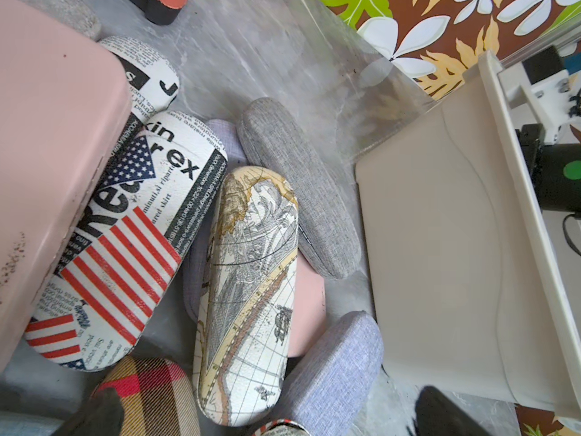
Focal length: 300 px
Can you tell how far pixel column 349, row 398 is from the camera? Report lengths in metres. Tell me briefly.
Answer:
The distance between the lens and pixel column 349, row 398 is 0.239m.
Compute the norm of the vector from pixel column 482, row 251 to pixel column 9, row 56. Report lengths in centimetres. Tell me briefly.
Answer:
As the crow flies, pixel column 482, row 251 to pixel column 9, row 56 is 33.9cm.
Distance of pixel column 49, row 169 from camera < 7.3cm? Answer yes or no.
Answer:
no
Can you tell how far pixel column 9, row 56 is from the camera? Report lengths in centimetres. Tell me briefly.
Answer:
Pixel column 9, row 56 sits 12.6cm from the camera.
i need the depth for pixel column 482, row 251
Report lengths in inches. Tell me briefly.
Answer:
The camera sees pixel column 482, row 251 at a depth of 10.9in.
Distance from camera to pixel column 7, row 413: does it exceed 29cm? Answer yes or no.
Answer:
no
